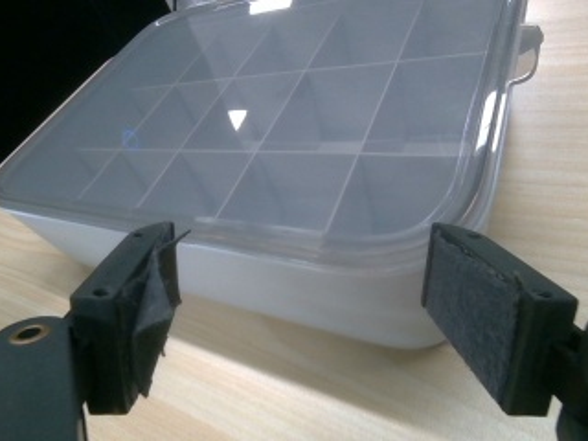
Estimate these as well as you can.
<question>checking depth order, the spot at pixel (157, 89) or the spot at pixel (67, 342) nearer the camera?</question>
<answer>The spot at pixel (67, 342)</answer>
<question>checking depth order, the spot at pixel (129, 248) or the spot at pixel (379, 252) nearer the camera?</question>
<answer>The spot at pixel (129, 248)</answer>
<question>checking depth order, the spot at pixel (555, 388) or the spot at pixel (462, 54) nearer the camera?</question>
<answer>The spot at pixel (555, 388)</answer>
